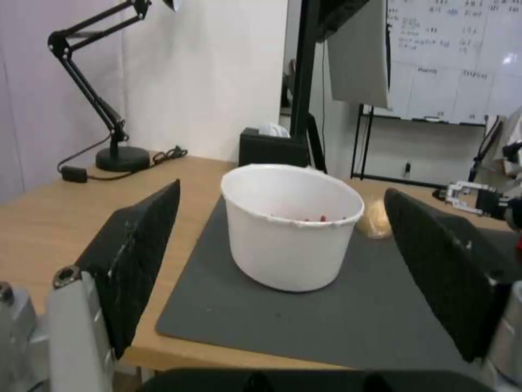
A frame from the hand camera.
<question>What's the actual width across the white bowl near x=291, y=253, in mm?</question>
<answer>179mm</answer>
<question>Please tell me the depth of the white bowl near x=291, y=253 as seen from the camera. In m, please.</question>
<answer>0.345m</answer>
